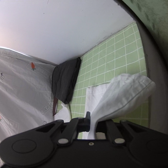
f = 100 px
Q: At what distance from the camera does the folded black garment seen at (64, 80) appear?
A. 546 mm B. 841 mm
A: A.
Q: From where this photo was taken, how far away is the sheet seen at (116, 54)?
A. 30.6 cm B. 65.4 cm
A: A.
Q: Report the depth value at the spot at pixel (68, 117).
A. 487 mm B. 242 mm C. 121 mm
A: A.
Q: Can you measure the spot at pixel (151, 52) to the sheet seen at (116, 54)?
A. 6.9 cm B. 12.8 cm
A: B.
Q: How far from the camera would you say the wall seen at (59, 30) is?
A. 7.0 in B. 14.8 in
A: B.
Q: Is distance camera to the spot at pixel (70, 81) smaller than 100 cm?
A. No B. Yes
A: B.
